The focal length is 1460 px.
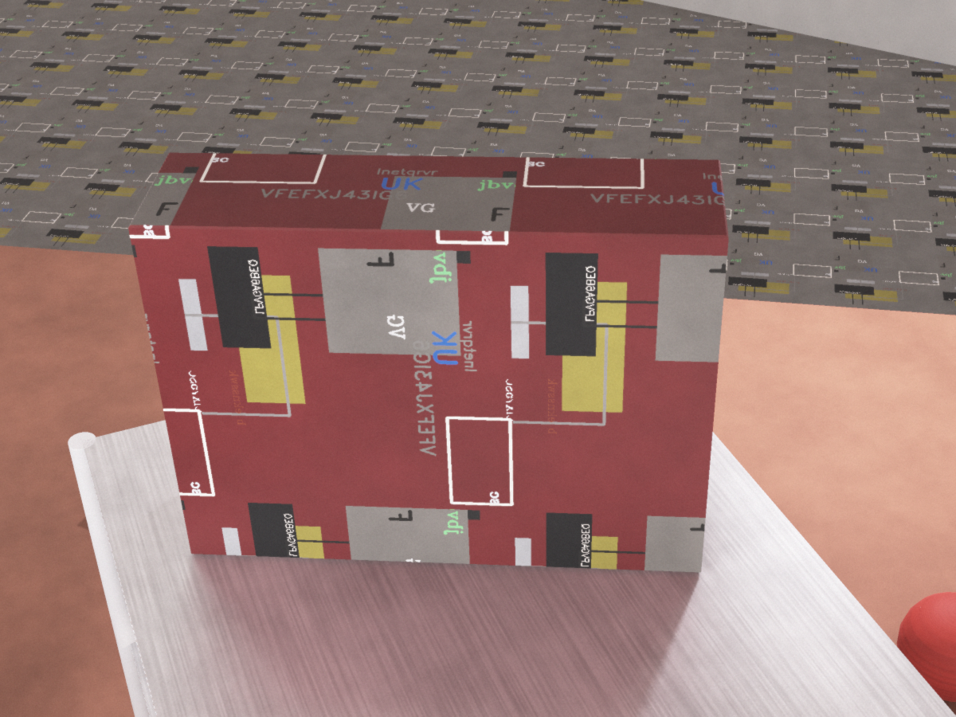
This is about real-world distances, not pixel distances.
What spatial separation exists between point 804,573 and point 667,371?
12.9 cm

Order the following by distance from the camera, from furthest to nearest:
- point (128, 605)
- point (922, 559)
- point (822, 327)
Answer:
point (822, 327) > point (922, 559) > point (128, 605)

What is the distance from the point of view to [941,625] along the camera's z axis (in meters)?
0.93

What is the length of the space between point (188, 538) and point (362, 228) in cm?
18.8

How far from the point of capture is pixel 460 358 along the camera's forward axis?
0.59m

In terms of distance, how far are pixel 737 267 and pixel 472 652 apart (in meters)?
2.32

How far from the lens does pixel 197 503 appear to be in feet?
2.13

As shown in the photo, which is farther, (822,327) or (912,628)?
(822,327)

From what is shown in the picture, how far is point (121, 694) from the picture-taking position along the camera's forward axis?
38.60 inches

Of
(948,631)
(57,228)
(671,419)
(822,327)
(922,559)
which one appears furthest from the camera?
(57,228)

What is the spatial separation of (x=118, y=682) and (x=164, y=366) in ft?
1.49

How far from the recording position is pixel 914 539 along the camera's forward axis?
3.548 ft

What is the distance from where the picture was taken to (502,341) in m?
0.59

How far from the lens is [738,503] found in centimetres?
68.8

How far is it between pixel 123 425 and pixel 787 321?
0.59 m

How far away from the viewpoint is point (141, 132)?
3.42 meters

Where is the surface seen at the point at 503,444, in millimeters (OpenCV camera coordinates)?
(11, 37, 617)

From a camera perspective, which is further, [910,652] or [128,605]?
[910,652]

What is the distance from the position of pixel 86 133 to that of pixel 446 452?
3.00 meters

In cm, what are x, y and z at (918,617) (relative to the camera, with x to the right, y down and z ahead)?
(28.4, 16.7, 94.1)

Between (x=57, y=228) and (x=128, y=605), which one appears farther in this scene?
(x=57, y=228)

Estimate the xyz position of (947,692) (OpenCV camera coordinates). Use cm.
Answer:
(29.9, 21.3, 92.8)

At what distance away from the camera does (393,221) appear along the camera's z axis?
22.25 inches
